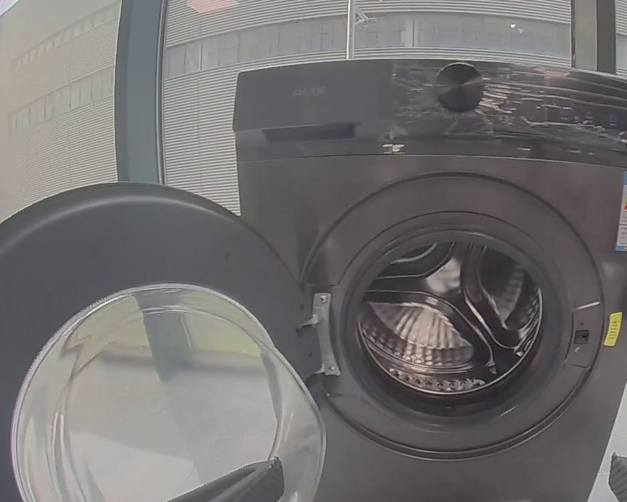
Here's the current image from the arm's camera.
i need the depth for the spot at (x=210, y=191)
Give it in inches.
The spot at (x=210, y=191) sits about 51.0 inches away.
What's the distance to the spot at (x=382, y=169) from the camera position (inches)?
Estimated at 17.0 inches.
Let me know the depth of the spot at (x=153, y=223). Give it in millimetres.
It's about 311 millimetres away.
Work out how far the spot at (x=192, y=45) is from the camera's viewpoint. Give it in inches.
Roughly 48.2 inches from the viewpoint.
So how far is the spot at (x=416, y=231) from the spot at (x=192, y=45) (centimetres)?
Best guess: 122.1 centimetres.
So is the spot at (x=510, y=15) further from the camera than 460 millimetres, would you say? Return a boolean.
true
